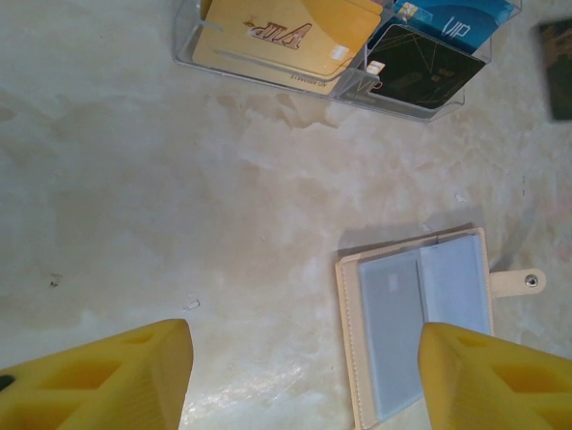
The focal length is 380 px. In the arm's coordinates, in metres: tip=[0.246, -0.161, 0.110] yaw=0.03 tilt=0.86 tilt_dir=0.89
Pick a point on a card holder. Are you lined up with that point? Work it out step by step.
Card holder: at (410, 329)
Going straight down, the gripper lands at: (173, 303)
Gap right in the picture ~ 0.153 m
Gap up in the picture ~ -0.024 m
Picture right, in the arm's axes = (cos(yaw), sin(yaw)) = (cos(0.03), sin(0.03)) = (1.000, 0.030)
Picture up, in the arm's axes = (-sin(yaw), cos(yaw)) = (-0.030, 1.000)
Move = gap right * picture right + gap up * picture up = 0.153 * (1.000, 0.030) + (-0.024) * (-0.030, 1.000) = (0.154, -0.019) m
Goal = tip + move = (0.246, -0.161) + (0.154, -0.019) = (0.400, -0.180) m
Distance to move = sqrt(0.154**2 + (-0.019)**2) = 0.155 m
Lined up (within 0.02 m)? 0.155 >= 0.02, so no
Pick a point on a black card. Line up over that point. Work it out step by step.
Black card: at (430, 70)
Going straight down, the gripper lands at: (173, 303)
Gap right in the picture ~ 0.140 m
Gap up in the picture ~ 0.141 m
Picture right, in the arm's axes = (cos(yaw), sin(yaw)) = (cos(0.03), sin(0.03)) = (1.000, 0.030)
Picture up, in the arm's axes = (-sin(yaw), cos(yaw)) = (-0.030, 1.000)
Move = gap right * picture right + gap up * picture up = 0.140 * (1.000, 0.030) + 0.141 * (-0.030, 1.000) = (0.136, 0.145) m
Goal = tip + move = (0.246, -0.161) + (0.136, 0.145) = (0.382, -0.016) m
Distance to move = sqrt(0.136**2 + 0.145**2) = 0.199 m
Lined up already (within 0.02 m)? 0.199 >= 0.02, so no
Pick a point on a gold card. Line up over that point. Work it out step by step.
Gold card: at (289, 24)
Going straight down, the gripper lands at: (173, 303)
Gap right in the picture ~ 0.036 m
Gap up in the picture ~ 0.134 m
Picture right, in the arm's axes = (cos(yaw), sin(yaw)) = (cos(0.03), sin(0.03)) = (1.000, 0.030)
Picture up, in the arm's axes = (-sin(yaw), cos(yaw)) = (-0.030, 1.000)
Move = gap right * picture right + gap up * picture up = 0.036 * (1.000, 0.030) + 0.134 * (-0.030, 1.000) = (0.032, 0.135) m
Goal = tip + move = (0.246, -0.161) + (0.032, 0.135) = (0.278, -0.026) m
Distance to move = sqrt(0.032**2 + 0.135**2) = 0.139 m
Lined up already (within 0.02 m)? 0.139 >= 0.02, so no
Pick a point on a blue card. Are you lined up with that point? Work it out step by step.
Blue card: at (452, 14)
Going straight down, the gripper lands at: (173, 303)
Gap right in the picture ~ 0.134 m
Gap up in the picture ~ 0.165 m
Picture right, in the arm's axes = (cos(yaw), sin(yaw)) = (cos(0.03), sin(0.03)) = (1.000, 0.030)
Picture up, in the arm's axes = (-sin(yaw), cos(yaw)) = (-0.030, 1.000)
Move = gap right * picture right + gap up * picture up = 0.134 * (1.000, 0.030) + 0.165 * (-0.030, 1.000) = (0.129, 0.169) m
Goal = tip + move = (0.246, -0.161) + (0.129, 0.169) = (0.375, 0.008) m
Distance to move = sqrt(0.129**2 + 0.169**2) = 0.213 m
Lined up (within 0.02 m)? 0.213 >= 0.02, so no
